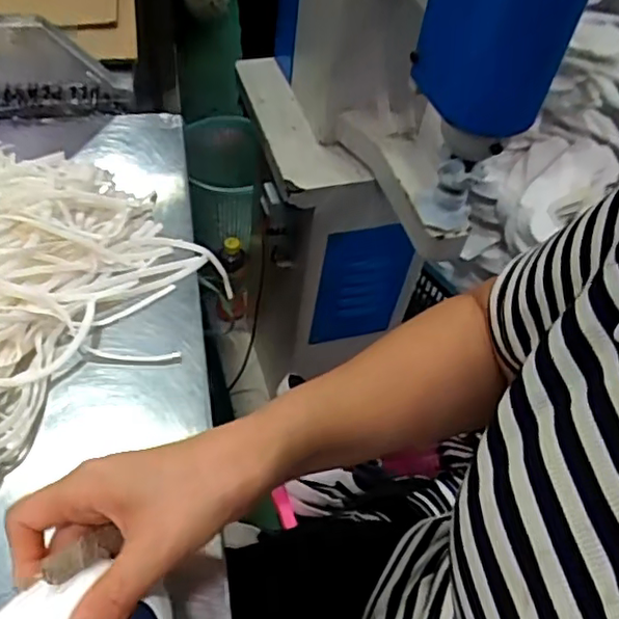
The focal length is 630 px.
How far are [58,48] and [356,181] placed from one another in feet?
1.190

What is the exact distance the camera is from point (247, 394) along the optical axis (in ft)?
4.289

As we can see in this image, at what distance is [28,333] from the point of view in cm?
43.8

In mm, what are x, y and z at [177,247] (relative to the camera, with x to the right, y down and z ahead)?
(-111, -51, 519)

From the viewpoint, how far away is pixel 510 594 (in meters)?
0.227

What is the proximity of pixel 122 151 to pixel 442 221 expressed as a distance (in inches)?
14.01

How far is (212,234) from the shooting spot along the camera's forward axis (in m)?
1.689

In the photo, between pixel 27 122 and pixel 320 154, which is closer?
pixel 27 122

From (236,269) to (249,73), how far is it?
49.1 centimetres

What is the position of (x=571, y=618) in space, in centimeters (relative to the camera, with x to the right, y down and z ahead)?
(8.6, 10.2, 20.9)

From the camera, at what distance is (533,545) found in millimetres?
229

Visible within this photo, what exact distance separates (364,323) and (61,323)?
65.0 cm

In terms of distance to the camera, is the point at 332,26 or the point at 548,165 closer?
the point at 332,26

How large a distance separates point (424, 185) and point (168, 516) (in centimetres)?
53.9

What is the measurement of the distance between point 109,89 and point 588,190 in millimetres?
904

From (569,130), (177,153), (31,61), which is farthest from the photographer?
(569,130)

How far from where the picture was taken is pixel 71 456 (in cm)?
50.1

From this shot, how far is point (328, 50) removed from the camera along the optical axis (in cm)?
80.6

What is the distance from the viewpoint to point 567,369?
0.260 metres

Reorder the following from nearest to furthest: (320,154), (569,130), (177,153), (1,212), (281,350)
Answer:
1. (1,212)
2. (177,153)
3. (320,154)
4. (281,350)
5. (569,130)

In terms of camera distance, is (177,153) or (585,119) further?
(585,119)

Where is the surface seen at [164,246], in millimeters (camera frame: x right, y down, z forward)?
(-121, -52, 518)

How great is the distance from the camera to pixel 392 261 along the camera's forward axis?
928mm
